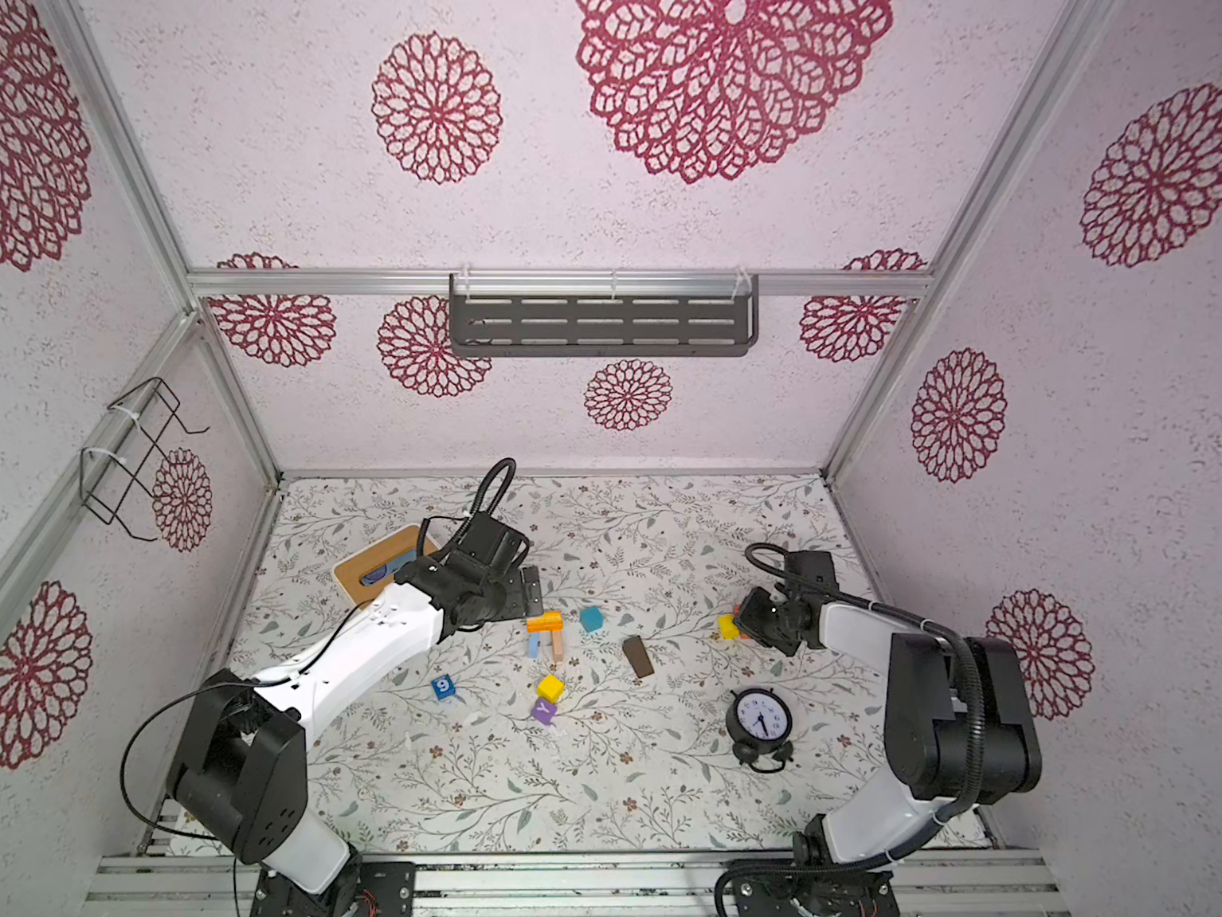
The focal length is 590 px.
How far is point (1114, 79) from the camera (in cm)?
68.7
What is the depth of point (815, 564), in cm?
79.1
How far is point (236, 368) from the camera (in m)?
1.080
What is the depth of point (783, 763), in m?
0.860
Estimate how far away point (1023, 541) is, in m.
0.819
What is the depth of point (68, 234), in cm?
72.5
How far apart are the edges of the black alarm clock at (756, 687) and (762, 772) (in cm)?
12.0
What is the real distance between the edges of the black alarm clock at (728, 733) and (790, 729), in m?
0.090
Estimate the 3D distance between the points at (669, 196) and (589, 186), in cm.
11.9
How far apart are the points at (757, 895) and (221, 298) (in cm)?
118.7
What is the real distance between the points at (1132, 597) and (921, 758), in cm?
42.4
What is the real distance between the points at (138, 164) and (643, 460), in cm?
97.7
